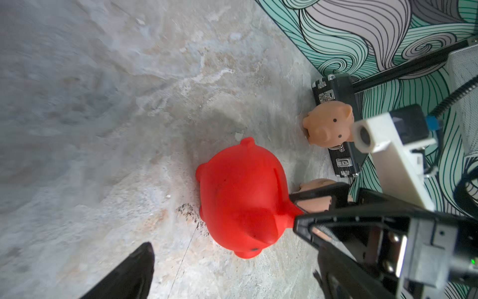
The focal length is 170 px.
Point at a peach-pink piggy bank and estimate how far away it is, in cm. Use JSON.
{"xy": [327, 122], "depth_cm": 38.9}
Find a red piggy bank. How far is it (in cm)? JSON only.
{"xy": [248, 212], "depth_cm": 15.8}
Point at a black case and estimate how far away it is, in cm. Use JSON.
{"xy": [332, 87], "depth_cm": 48.2}
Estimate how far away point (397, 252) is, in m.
0.12
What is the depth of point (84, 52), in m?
0.17
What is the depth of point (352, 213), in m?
0.13
